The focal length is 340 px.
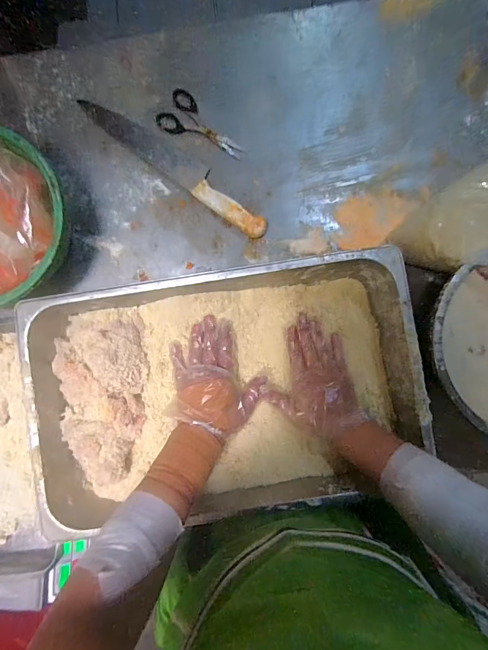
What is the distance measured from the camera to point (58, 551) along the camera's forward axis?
0.530 metres

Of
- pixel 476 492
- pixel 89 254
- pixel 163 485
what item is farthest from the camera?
pixel 89 254

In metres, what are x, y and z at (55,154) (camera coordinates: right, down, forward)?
(-0.318, -0.289, 0.580)

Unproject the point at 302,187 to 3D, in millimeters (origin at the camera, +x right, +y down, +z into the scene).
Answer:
(99, -232, 580)

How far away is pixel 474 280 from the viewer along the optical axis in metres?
0.471

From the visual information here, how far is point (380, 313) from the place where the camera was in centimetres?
52.9

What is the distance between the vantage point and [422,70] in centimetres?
60.0

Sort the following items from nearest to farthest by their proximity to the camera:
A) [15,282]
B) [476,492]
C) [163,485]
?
[476,492] < [163,485] < [15,282]

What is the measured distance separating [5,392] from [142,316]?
269 millimetres

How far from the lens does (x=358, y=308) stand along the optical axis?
1.845 ft

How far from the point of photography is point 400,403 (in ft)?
1.662

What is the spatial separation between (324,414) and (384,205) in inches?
14.39

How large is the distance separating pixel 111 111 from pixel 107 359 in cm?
42.8

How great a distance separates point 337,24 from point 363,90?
0.444 feet

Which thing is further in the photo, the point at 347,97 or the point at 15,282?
the point at 347,97

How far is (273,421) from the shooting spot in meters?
0.536

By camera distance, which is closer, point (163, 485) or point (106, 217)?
point (163, 485)

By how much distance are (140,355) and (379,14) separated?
727mm

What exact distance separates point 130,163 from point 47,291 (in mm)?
257

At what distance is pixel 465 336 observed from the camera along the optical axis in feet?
1.551

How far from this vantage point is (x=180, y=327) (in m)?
0.534

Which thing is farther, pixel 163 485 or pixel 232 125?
pixel 232 125

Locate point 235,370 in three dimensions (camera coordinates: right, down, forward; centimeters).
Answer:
(-1.3, 7.1, 53.3)
